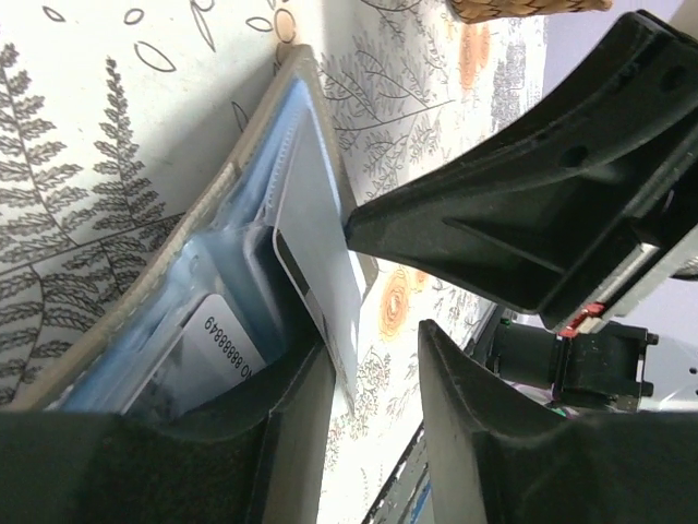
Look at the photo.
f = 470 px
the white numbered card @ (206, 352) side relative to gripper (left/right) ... Left.
